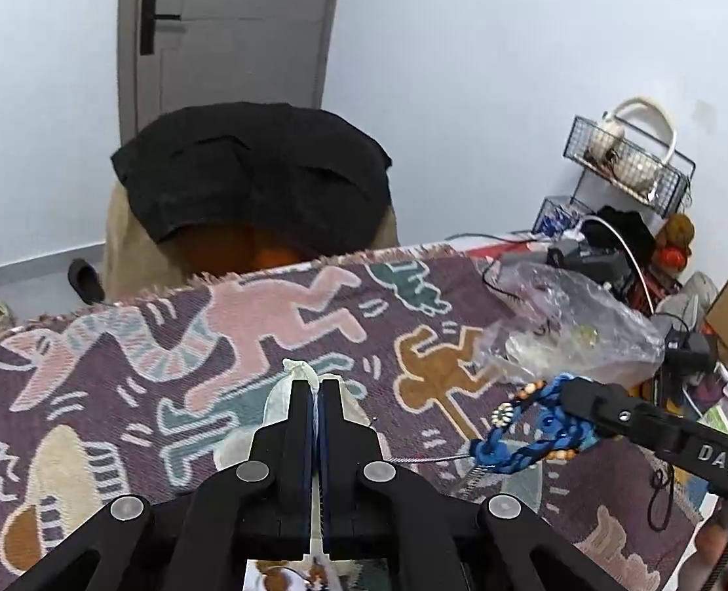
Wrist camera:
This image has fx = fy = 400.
Looking at this photo, what's the depth of the surface at (x=305, y=61)? Answer in centimetres. Answer in a sentence.
The depth is 152 centimeters.
Depth reading at the surface at (x=57, y=116)? Answer in centimetres. Tell me briefly.
105 centimeters or so.
Please tell me the depth of the surface at (x=196, y=464) as seen from the camera. Answer in centimetres. Tell me briefly.
Depth: 32 centimeters.
Which is more close to camera, the surface at (x=328, y=147) or the surface at (x=20, y=110)? Answer in a sentence.
It looks like the surface at (x=328, y=147) is nearer.
Is the surface at (x=623, y=154) nearer to the camera than the surface at (x=489, y=427), or the other way round? Tell me briefly.
The surface at (x=489, y=427), by the look of it.
